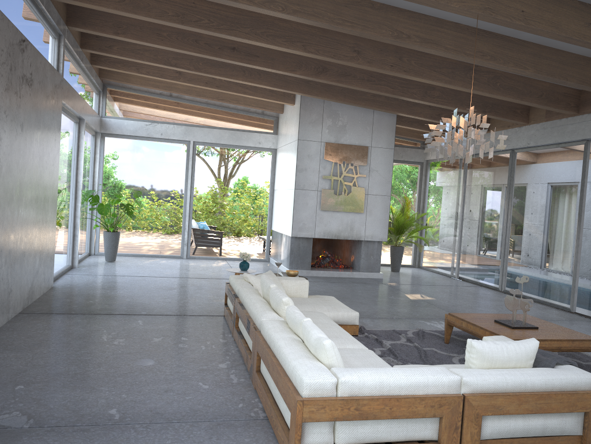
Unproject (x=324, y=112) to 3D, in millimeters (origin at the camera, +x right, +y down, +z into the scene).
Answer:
(566, -2167, 10139)

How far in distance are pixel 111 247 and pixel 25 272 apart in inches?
171

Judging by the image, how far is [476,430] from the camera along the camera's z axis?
2.95 m

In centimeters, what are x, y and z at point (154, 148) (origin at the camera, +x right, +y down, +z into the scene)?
(-317, -165, 1149)

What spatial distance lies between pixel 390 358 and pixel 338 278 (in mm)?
5369

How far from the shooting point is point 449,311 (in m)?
7.57

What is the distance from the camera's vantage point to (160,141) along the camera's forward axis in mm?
11509

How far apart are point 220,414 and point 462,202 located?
9.06 m

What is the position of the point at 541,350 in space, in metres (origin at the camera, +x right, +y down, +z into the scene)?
(1.71, 0.89, 3.56)

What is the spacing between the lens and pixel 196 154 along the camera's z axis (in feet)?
38.4

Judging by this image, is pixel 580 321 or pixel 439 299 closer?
pixel 580 321

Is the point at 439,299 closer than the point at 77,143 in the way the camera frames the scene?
Yes

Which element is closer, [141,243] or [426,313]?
[426,313]

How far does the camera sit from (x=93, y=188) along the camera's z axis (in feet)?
36.7

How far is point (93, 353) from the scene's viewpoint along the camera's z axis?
4.53 meters

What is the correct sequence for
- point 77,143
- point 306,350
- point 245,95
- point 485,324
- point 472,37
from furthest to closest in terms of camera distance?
point 245,95 → point 77,143 → point 472,37 → point 485,324 → point 306,350

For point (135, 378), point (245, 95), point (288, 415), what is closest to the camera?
point (288, 415)

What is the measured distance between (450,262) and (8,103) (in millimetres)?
9398

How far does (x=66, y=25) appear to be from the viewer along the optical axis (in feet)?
24.1

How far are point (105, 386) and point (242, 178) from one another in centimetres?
849

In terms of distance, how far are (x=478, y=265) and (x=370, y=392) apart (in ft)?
28.2

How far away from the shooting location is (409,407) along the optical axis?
2.84 metres

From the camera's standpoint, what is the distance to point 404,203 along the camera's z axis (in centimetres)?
1297
